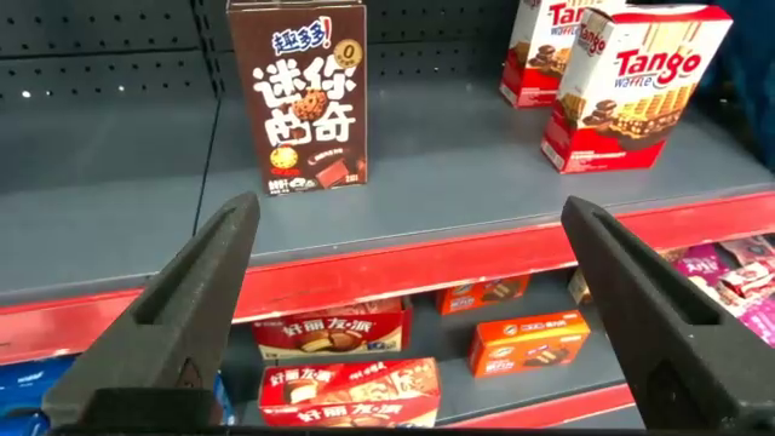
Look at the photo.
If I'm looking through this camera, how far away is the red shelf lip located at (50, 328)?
23.8 cm.
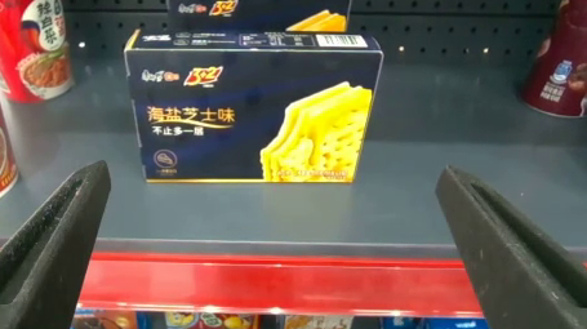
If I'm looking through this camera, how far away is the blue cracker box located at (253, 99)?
27.6 cm.
